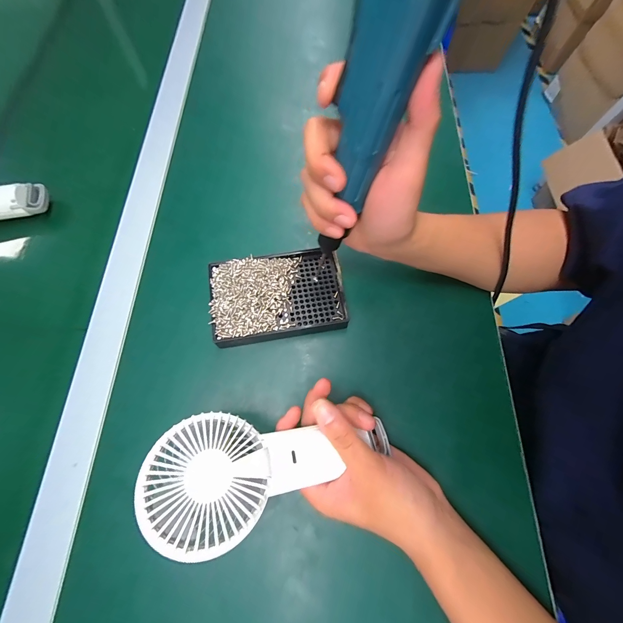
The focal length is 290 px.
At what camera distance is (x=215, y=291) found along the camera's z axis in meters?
0.294

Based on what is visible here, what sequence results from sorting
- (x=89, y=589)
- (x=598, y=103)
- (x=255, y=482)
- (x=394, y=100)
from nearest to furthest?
1. (x=394, y=100)
2. (x=255, y=482)
3. (x=89, y=589)
4. (x=598, y=103)

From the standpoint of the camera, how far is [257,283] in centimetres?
30.0

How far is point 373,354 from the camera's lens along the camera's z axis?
0.300 m

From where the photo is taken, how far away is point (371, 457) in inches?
7.94

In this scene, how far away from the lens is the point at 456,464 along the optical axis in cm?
25.9

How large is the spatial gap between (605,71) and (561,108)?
0.838ft

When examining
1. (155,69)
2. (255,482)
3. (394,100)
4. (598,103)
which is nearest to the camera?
(394,100)

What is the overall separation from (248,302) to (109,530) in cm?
24.0

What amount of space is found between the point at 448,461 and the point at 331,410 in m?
0.134

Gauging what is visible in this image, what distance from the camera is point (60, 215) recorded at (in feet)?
3.783

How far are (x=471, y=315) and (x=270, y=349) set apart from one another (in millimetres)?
219

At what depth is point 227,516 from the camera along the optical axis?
0.170 m

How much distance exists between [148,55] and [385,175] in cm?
225.2

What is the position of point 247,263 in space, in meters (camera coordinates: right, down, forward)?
(-0.068, -0.051, 0.305)

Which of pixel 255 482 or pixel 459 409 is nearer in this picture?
pixel 255 482

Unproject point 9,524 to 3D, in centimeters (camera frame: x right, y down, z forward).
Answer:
(-96.5, 68.0, 91.7)

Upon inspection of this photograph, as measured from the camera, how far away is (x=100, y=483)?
258 mm

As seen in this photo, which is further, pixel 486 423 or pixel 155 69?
pixel 155 69

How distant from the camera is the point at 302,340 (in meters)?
0.305

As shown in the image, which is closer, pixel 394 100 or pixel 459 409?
pixel 394 100

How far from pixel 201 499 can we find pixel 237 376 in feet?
0.445

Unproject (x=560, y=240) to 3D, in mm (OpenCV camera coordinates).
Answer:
(240, -69, 276)
